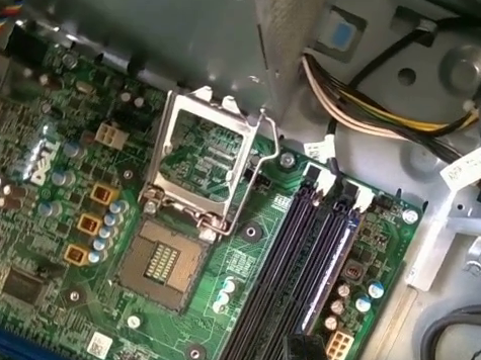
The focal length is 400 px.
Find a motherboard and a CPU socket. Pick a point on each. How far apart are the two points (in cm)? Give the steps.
Motherboard: pixel (81, 229), depth ≈ 21.5 cm
CPU socket: pixel (168, 266), depth ≈ 22.0 cm
Offset across the image ≈ 5.0 cm
Depth offset = 22.0 - 21.5 = 0.5 cm
Distance = √(offset across the image² + depth offset²) = √(5.0² + 0.5²) = 5.0 cm
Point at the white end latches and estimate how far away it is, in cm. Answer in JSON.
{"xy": [356, 192], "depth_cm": 19.8}
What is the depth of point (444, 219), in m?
0.22
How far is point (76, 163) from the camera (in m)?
0.22
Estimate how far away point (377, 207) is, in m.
0.21
